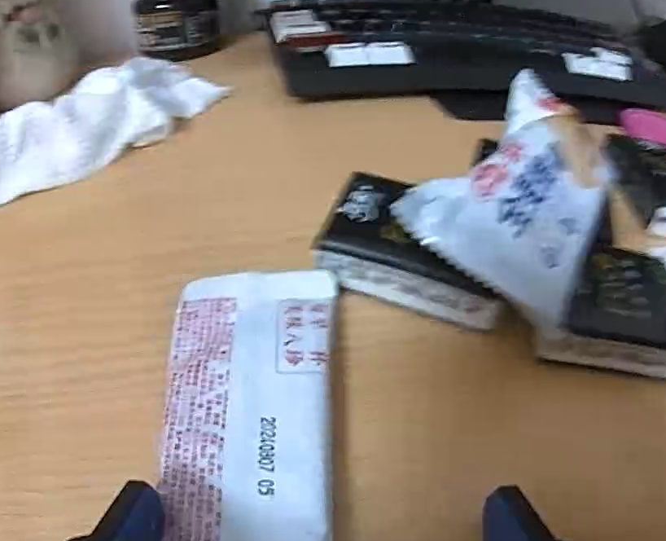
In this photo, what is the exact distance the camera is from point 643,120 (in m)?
0.281

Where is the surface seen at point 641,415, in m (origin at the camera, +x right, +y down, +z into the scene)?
(0.104, 0.044, 0.139)

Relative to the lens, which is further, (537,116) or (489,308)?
(537,116)

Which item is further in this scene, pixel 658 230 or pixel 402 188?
pixel 658 230

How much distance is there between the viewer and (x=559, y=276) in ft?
0.425

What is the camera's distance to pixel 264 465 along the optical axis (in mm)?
117

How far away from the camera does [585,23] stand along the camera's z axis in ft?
1.137

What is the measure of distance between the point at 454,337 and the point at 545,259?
0.043 metres

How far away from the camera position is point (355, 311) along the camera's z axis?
0.165 m

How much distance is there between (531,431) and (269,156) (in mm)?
164

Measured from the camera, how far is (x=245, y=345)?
142mm

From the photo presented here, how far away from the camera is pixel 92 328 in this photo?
15.8 cm

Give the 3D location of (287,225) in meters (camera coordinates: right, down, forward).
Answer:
(-0.017, -0.018, 0.195)

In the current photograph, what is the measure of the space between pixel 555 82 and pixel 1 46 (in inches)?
14.07

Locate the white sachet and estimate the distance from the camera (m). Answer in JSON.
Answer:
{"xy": [245, 517], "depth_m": 0.107}

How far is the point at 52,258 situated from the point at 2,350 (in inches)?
1.82

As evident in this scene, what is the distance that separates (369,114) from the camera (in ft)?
0.856

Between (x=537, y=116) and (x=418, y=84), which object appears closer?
(x=537, y=116)
